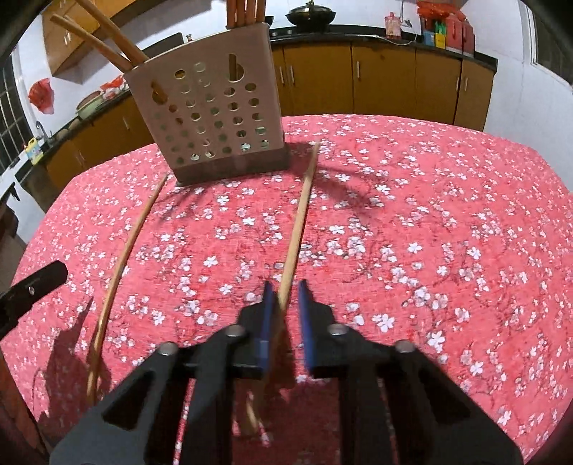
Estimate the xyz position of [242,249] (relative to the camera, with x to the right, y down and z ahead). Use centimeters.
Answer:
(-3.1, 1.2, 15.6)

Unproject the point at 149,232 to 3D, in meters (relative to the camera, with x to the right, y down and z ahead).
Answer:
(-0.131, 0.000, 0.184)

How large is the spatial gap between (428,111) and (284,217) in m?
1.54

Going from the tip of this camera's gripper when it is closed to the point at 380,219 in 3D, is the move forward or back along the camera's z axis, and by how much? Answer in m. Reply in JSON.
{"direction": "forward", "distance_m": 0.028}

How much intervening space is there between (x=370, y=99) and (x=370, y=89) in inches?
2.61

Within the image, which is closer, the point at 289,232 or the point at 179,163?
the point at 289,232

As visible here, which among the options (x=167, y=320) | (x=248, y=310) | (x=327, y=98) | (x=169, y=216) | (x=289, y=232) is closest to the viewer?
(x=248, y=310)

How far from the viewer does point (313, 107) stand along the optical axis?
116.7 centimetres

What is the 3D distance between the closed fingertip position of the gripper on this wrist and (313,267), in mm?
24

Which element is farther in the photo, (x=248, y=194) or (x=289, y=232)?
(x=248, y=194)

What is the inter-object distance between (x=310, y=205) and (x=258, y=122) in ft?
0.28

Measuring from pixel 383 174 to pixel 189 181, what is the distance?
202mm

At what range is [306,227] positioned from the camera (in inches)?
6.37

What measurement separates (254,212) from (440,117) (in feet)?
5.34

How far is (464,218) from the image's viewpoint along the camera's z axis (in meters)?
0.14

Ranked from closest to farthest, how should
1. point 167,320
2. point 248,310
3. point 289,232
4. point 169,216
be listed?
point 248,310 < point 167,320 < point 289,232 < point 169,216

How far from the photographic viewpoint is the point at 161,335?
0.12 m

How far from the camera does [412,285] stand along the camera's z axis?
11.9 cm

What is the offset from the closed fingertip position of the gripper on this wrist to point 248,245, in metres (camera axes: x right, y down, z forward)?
(-0.028, -0.027, 0.028)

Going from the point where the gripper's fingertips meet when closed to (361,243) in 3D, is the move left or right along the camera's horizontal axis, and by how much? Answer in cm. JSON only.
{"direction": "right", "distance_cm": 5.1}

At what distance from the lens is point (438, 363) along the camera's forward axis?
85 millimetres

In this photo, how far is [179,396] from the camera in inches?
1.96

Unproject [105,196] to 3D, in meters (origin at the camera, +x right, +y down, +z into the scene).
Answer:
(-0.281, -0.056, 0.255)

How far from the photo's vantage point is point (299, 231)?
15.9 cm

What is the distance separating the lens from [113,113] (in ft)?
3.41

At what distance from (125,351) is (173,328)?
0.05m

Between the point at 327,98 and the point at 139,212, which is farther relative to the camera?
the point at 327,98
